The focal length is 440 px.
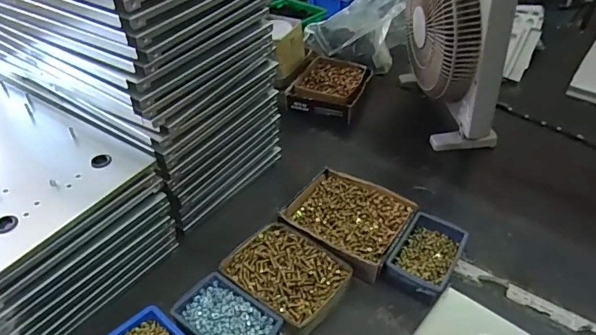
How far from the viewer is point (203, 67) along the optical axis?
706mm

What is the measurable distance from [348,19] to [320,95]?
0.461 m

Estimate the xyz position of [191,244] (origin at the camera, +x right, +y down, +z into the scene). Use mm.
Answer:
(-195, 141, 804)

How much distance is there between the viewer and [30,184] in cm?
62.8

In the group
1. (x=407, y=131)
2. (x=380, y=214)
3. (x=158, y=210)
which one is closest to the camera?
(x=158, y=210)

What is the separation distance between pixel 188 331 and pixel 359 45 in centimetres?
96.3

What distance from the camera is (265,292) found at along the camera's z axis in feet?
2.277

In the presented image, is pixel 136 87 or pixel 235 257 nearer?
pixel 136 87

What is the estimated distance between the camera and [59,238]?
1.905 ft

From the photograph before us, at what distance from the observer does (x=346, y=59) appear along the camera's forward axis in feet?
4.156

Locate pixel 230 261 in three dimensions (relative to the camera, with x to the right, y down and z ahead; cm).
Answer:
(-11.3, 15.7, 73.3)

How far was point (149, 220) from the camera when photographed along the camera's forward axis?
0.702 m

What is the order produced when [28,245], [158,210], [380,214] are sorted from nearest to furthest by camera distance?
[28,245] < [158,210] < [380,214]

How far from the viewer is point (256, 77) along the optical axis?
0.829m

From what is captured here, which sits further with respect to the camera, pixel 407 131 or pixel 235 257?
pixel 407 131

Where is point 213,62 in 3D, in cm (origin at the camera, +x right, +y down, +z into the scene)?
(-13.7, -16.8, 72.0)

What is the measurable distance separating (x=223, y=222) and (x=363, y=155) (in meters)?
0.394

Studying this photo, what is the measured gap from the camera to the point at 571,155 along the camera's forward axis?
1.196m

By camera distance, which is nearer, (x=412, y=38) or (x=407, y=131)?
(x=412, y=38)

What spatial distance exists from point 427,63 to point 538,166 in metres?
0.479

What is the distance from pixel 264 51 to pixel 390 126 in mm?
686

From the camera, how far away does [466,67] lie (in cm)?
96.2

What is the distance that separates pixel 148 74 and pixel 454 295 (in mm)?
507
